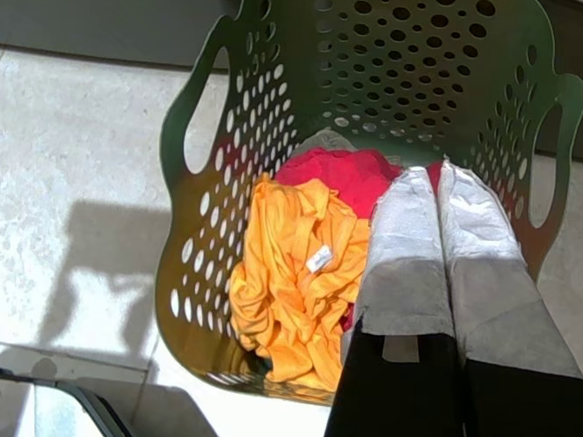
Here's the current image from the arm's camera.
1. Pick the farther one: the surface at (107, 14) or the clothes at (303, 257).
the surface at (107, 14)
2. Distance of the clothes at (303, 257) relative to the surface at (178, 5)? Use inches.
14.4 in
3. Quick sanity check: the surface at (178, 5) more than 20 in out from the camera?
yes
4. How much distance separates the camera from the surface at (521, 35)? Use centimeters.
50.4 cm
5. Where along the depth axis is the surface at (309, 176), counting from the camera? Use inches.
23.8 in
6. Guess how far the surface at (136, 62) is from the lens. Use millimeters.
849 mm
